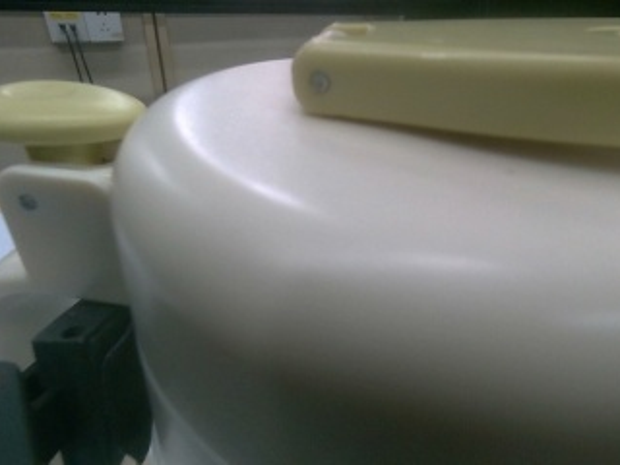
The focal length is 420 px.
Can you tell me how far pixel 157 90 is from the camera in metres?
1.324

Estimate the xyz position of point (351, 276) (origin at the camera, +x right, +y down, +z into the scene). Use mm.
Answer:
(5, 5, 45)

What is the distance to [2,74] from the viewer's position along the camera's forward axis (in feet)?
3.677

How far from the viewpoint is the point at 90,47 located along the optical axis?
3.872 feet

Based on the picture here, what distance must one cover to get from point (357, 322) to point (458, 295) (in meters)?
0.011

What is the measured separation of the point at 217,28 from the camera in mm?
1322

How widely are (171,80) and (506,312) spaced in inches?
56.73

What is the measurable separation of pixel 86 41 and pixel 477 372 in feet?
4.547

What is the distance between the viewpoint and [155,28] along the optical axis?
1235 mm

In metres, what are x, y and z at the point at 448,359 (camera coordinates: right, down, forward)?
(0.014, 0.013, 0.041)

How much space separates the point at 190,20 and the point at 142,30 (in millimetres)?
142

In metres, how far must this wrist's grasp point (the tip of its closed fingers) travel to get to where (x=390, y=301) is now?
0.070

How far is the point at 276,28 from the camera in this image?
1.392m

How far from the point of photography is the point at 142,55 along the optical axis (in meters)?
1.256

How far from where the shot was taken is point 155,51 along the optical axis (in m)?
1.266

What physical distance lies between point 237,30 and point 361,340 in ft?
4.842

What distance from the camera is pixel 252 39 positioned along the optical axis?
138.1 centimetres

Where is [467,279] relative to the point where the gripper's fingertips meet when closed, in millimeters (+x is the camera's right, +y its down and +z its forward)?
(-2, -3, -70)

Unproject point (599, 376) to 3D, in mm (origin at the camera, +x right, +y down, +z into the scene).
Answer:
(28, 14, 38)
